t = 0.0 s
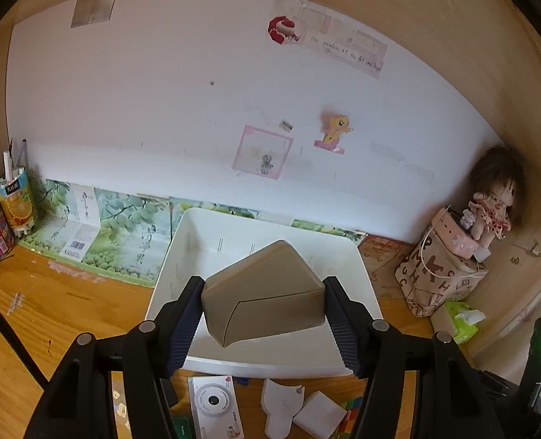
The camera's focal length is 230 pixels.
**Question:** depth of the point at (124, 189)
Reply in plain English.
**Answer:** The depth is 13.0 in.

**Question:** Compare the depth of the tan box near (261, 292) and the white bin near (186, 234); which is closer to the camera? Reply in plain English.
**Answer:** The tan box, it seems.

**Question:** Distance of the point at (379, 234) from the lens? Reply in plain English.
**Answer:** Somewhere near 17.4 in.

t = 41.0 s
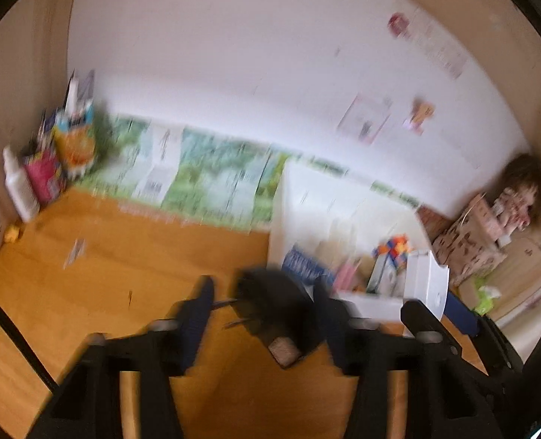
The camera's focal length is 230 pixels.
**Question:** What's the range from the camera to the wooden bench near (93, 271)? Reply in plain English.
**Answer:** It's about 9.2 in away.

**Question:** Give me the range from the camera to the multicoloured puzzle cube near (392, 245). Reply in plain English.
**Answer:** 15.4 in.

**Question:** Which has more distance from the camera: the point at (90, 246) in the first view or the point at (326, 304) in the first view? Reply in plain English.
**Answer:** The point at (90, 246) in the first view, by depth.

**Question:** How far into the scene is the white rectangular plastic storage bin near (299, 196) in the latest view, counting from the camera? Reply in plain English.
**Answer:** I'd say 17.5 in.

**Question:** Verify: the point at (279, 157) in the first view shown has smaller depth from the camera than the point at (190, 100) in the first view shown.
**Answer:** No

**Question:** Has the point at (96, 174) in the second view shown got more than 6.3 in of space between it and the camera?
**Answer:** Yes

